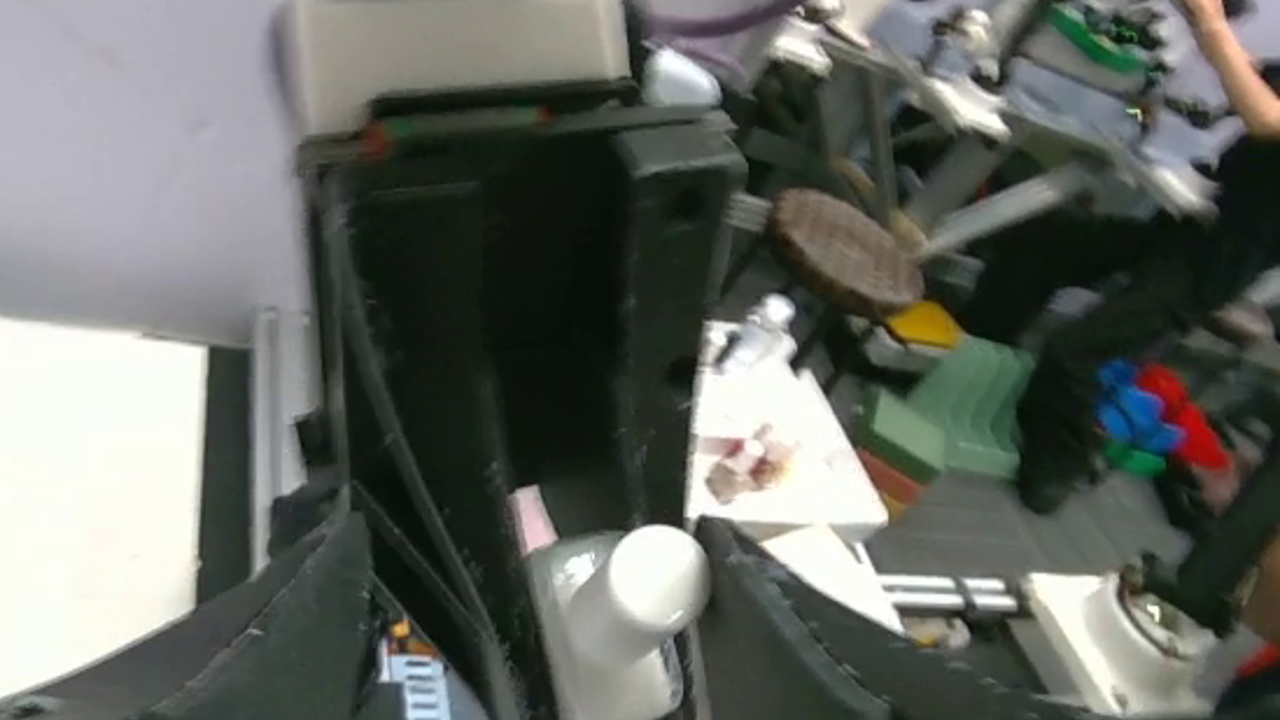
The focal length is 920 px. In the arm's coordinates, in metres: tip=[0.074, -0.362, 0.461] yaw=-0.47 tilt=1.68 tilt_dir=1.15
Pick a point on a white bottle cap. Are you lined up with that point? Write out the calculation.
White bottle cap: at (644, 595)
Going straight down, the gripper lands: below the picture
Error right in the picture ≈ 0.017 m
Error up in the picture ≈ -0.013 m, ignoring height (the point only appears above the landing spot because of the viewpoint)
Picture right, in the arm's axes = (cos(yaw), sin(yaw)) = (cos(-0.47), sin(-0.47)) = (0.892, -0.453)
Picture up, in the arm's axes = (-sin(yaw), cos(yaw)) = (0.453, 0.892)
Move = error right × picture right + error up × picture up = 0.017 × (0.892, -0.453) + (-0.013) × (0.453, 0.892) = (0.009, -0.019) m
Goal = tip + move = (0.074, -0.362) + (0.009, -0.019) = (0.083, -0.381) m
Length of the move = √(0.009² + (-0.019)²) = 0.021 m
Lined up (within 0.02 m)? 0.021 ≥ 0.02, so no
